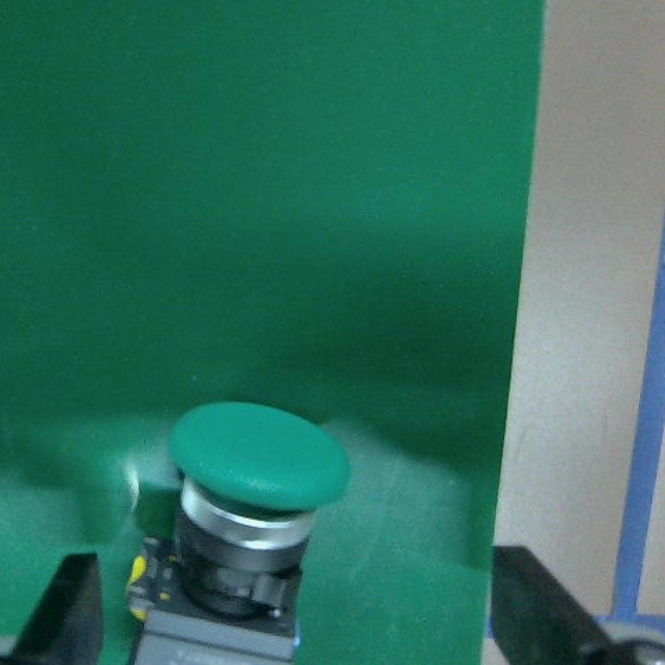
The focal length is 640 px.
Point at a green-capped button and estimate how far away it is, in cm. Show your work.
Position in the image: (261, 456)
Endpoints: (172, 434), (349, 478)
Size in pixels = sqrt((349 - 172)^2 + (478 - 434)^2) = 182 px
True size: about 4.1 cm
Distance = focal length * true size / size in pixels = 640 * 4.1 / 182 = 14.4 cm
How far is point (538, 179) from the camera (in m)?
0.207
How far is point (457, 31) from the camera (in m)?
0.130
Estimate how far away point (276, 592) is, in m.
0.142
